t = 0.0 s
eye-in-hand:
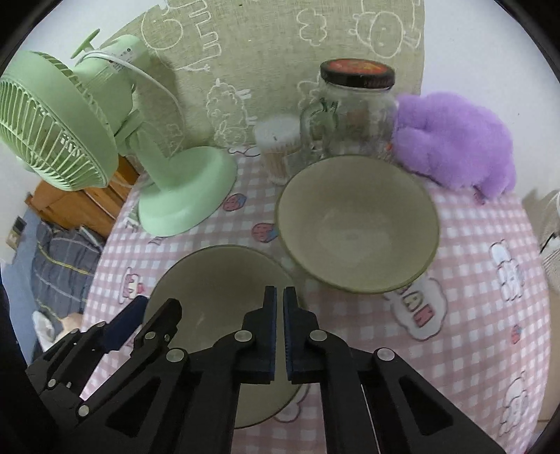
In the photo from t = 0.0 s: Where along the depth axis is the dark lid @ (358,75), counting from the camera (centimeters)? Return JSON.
{"answer_cm": 13}
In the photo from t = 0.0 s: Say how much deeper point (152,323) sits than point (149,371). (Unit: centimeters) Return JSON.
{"answer_cm": 6}
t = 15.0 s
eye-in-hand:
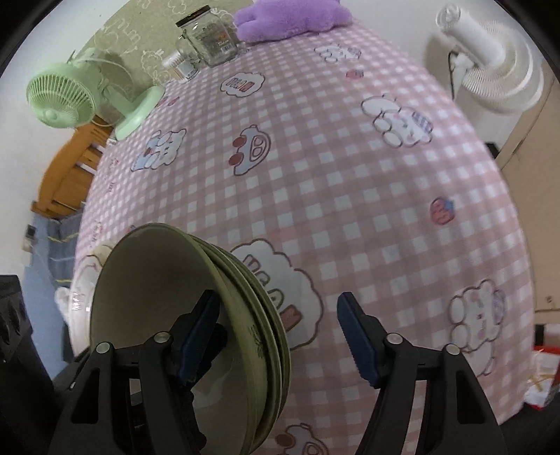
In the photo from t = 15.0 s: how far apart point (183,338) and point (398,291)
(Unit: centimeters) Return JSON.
{"answer_cm": 14}
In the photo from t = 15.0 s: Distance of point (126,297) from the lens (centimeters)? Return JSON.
{"answer_cm": 11}
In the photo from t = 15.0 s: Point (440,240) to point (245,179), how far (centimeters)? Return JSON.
{"answer_cm": 18}
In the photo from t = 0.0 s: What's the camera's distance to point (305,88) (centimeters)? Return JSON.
{"answer_cm": 24}
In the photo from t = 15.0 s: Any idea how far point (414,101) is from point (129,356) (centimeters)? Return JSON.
{"answer_cm": 31}
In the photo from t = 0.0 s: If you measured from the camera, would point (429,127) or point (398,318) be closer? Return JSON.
{"answer": "point (398,318)"}
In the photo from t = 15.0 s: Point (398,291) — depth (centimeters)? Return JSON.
{"answer_cm": 13}
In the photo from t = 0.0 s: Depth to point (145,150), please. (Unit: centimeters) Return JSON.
{"answer_cm": 22}
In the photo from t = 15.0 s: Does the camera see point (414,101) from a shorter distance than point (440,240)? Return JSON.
{"answer": false}
